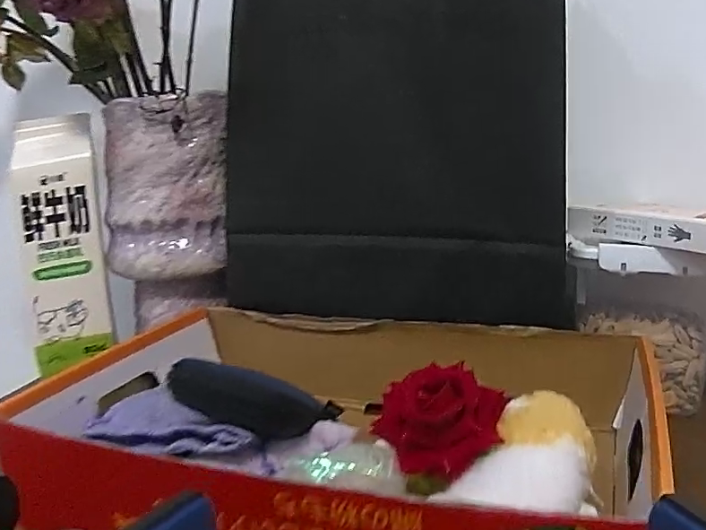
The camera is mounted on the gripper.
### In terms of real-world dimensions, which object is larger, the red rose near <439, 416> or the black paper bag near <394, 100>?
The black paper bag

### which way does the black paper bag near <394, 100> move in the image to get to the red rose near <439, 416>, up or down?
Down

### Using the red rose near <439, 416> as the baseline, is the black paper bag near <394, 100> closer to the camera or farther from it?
Farther

